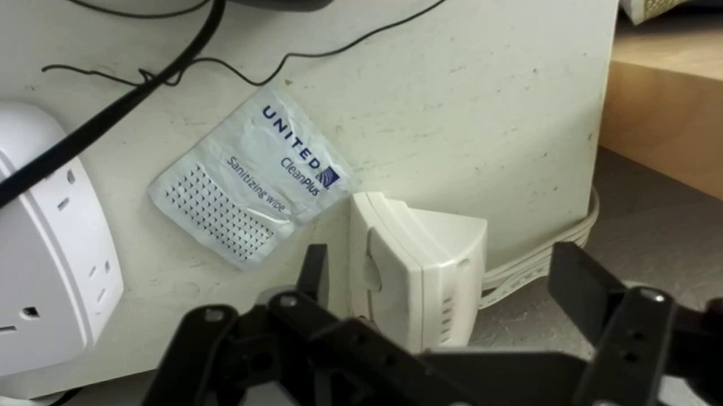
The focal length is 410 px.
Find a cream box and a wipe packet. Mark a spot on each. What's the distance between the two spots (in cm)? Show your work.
Cream box: at (396, 276), depth ≈ 18.3 cm
Wipe packet: at (253, 175), depth ≈ 18.7 cm
Offset in the image plane ≈ 7.8 cm
Depth offset = 18.7 - 18.3 = 0.4 cm
Straight-line distance = sqrt(offset in the image plane^2 + depth offset^2) = sqrt(7.8^2 + 0.4^2) = 7.8 cm
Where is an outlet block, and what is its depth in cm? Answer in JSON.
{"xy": [47, 253], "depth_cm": 15.1}
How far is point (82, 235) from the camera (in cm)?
16.8
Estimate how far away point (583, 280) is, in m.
0.14
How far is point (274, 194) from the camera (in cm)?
19.4
